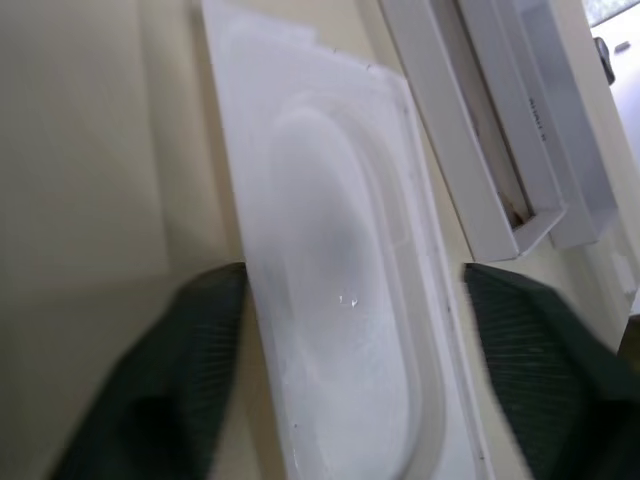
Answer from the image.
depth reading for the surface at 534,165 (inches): 10.5
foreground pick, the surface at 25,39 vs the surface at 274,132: surface at 25,39
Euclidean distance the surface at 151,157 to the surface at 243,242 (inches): 1.2
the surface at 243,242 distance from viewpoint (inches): 4.1
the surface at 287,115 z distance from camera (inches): 5.1
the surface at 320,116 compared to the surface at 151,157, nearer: surface at 151,157
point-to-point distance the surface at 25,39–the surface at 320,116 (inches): 3.4
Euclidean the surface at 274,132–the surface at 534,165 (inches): 8.5
